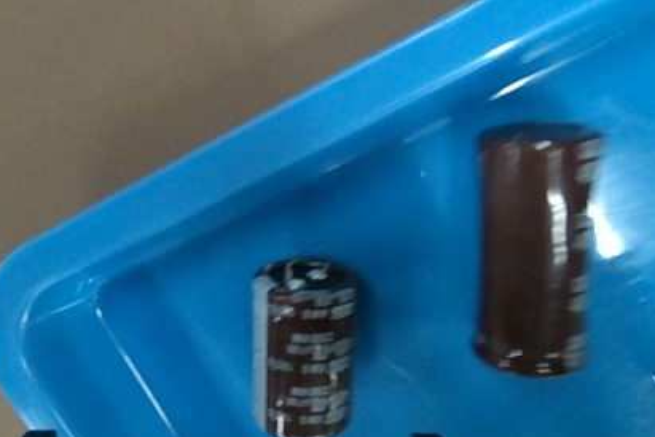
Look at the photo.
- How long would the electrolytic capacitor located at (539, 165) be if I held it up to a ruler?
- approximately 6.3 cm
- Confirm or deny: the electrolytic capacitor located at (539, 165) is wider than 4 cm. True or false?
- false
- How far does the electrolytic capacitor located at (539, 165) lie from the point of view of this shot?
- approximately 13.9 cm
